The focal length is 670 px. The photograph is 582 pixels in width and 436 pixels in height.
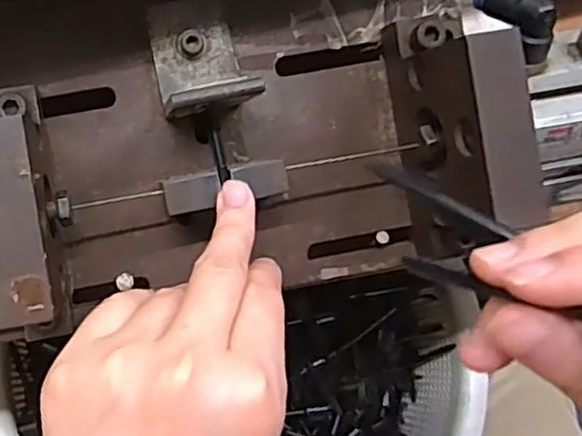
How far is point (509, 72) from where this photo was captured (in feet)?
0.82

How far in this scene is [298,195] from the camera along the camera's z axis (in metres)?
0.30

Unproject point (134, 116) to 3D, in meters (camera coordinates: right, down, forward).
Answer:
(-0.070, -0.045, 0.285)

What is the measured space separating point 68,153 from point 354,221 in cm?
13.1

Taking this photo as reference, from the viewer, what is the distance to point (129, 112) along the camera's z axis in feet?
0.93

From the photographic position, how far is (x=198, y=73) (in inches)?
11.21

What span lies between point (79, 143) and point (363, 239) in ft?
0.44

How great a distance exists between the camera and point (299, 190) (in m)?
0.30

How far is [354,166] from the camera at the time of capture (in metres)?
0.31

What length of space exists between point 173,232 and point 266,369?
0.374ft

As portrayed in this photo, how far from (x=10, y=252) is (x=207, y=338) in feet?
0.24

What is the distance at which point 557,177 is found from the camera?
296mm

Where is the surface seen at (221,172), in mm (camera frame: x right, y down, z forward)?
(-29, -18, 266)

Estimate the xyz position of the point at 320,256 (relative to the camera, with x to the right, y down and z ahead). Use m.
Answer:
(0.010, 0.017, 0.310)

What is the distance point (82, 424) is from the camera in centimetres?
18.6

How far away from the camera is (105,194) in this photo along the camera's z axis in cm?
28.4
